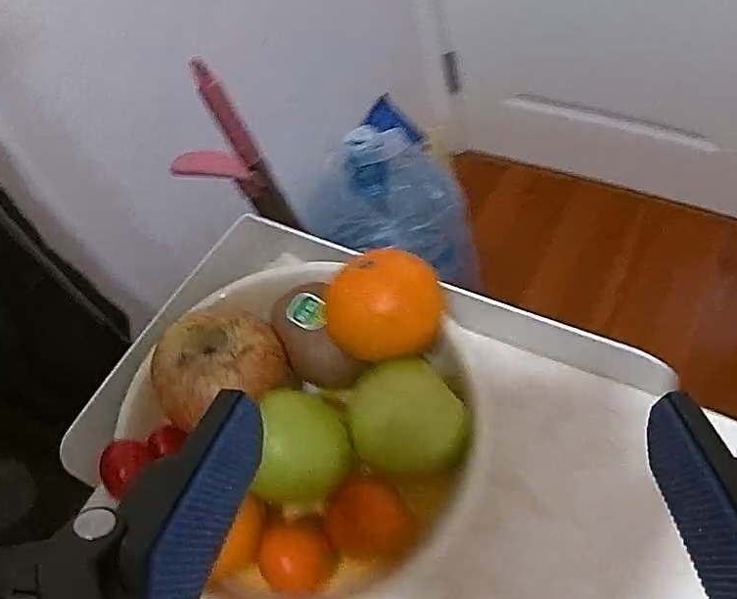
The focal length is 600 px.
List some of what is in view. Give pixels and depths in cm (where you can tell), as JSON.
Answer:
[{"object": "bowl", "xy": [430, 556], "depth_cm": 23.5}, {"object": "water bottle", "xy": [400, 194]}]

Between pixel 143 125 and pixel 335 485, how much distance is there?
70.3 centimetres

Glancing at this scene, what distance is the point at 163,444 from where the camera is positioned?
29.1 centimetres

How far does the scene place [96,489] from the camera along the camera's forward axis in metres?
0.322

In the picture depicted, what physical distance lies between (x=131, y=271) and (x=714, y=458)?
2.907ft

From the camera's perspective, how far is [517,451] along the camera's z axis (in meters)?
0.284

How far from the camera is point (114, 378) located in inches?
12.92

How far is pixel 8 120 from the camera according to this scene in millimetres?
619

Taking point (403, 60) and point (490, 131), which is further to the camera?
point (490, 131)

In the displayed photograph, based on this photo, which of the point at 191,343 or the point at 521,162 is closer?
the point at 191,343

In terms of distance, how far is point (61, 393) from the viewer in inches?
23.00

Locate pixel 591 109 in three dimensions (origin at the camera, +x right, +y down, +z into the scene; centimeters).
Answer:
(47.6, -40.8, 118.3)

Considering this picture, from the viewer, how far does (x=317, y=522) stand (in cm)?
26.1

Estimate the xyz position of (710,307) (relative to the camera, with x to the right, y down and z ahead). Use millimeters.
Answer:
(687, 29, 1078)

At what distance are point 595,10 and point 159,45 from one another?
785mm

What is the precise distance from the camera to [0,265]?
20.41 inches

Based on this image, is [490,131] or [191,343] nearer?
[191,343]

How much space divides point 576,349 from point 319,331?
0.129 metres
